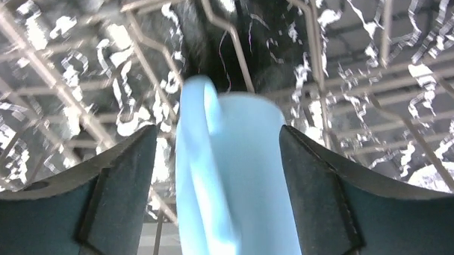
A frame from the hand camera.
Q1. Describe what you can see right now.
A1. A light blue mug-like object with a handle sits between two dark gripper fingers, over a wire rack with rows of prongs.

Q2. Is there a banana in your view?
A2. No, there is no banana in view.

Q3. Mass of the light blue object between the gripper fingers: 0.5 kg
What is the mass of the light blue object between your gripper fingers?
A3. 0.5 kg

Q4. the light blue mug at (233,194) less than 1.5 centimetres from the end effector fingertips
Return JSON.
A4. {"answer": false}

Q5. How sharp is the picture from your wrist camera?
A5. The picture is rather blurry, with soft edges throughout.

